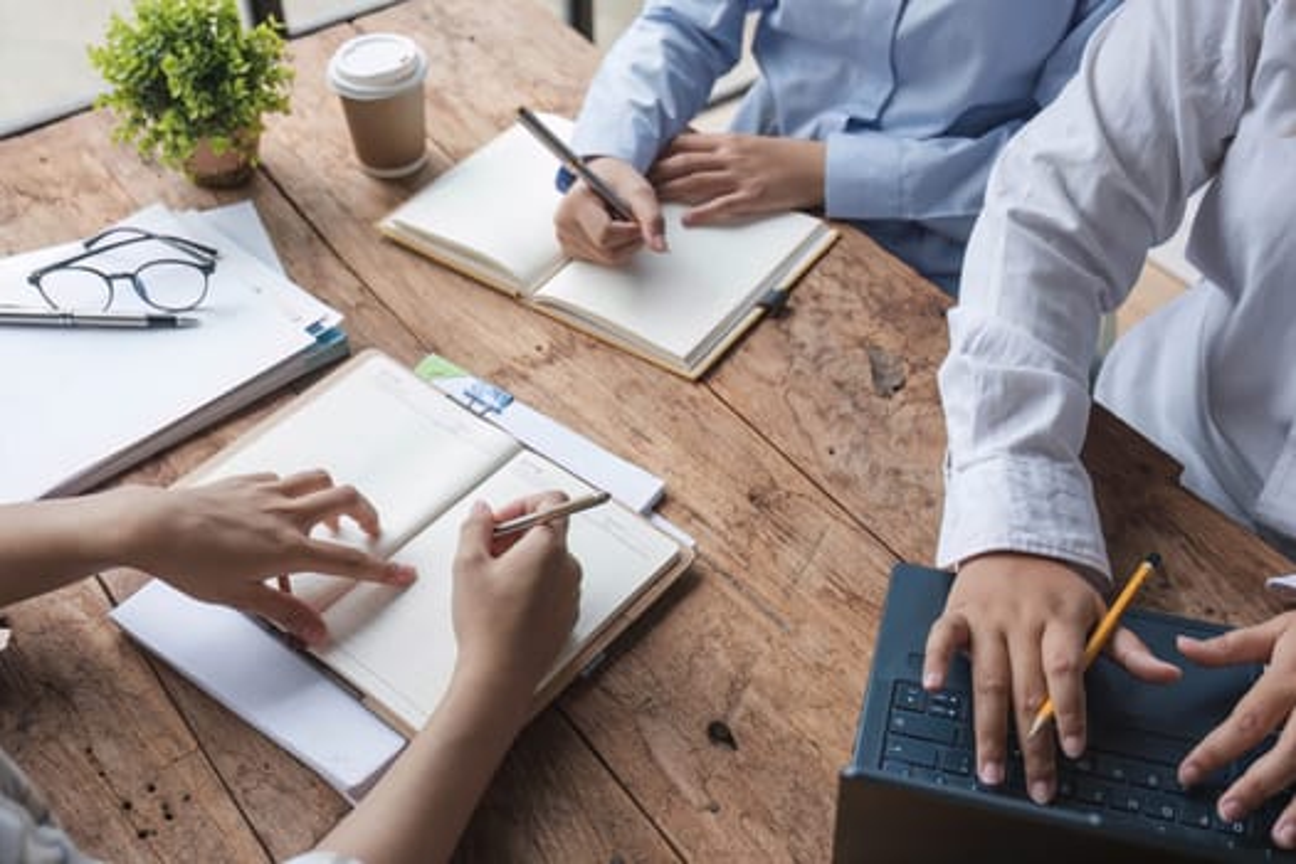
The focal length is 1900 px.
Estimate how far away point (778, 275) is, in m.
1.310
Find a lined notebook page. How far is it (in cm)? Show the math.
Pixel: (420, 610)
Edges: (329, 665), (640, 519)
Size in the image = sqrt((640 - 329)^2 + (665 - 519)^2) = 344 px
Physical size: about 19.9 cm
Distance = focal length * physical size / size in the image = 1900 * 19.9 / 344 = 109.9 cm
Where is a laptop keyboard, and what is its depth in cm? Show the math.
Pixel: (1080, 781)
Edges: (887, 726), (1267, 825)
Size in the image = sqrt((1267 - 887)^2 + (825 - 726)^2) = 393 px
Physical size: about 20.4 cm
Distance = focal length * physical size / size in the image = 1900 * 20.4 / 393 = 98.6 cm
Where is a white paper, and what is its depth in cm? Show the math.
Pixel: (262, 685)
Edges: (132, 596), (383, 766)
Size in the image = sqrt((383 - 132)^2 + (766 - 596)^2) = 303 px
Physical size: about 17.2 cm
Distance = focal length * physical size / size in the image = 1900 * 17.2 / 303 = 107.9 cm
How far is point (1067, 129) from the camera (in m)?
1.240
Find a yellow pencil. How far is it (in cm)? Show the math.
Pixel: (1102, 633)
Edges: (1028, 736), (1156, 554)
Size in the image = sqrt((1156 - 1028)^2 + (736 - 554)^2) = 223 px
Physical size: about 12.1 cm
Distance = focal length * physical size / size in the image = 1900 * 12.1 / 223 = 103.1 cm
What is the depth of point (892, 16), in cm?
144.9
